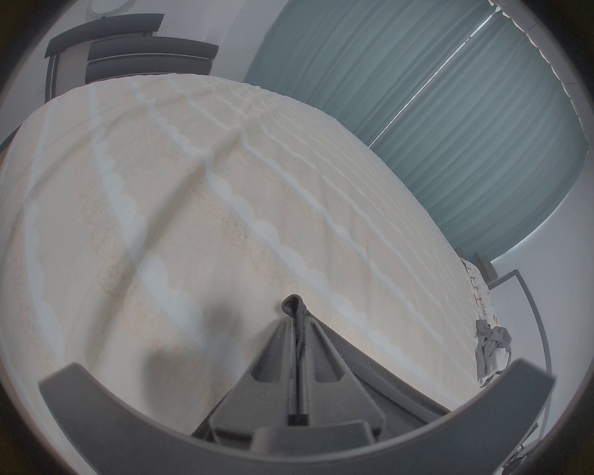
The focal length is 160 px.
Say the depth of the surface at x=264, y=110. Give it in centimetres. 28.3
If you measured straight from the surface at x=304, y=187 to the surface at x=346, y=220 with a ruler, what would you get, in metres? 0.066
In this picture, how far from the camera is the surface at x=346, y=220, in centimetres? 19.5
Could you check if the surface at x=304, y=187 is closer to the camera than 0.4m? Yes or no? Yes
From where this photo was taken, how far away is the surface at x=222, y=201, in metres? 0.114
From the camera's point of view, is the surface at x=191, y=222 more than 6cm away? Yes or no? Yes
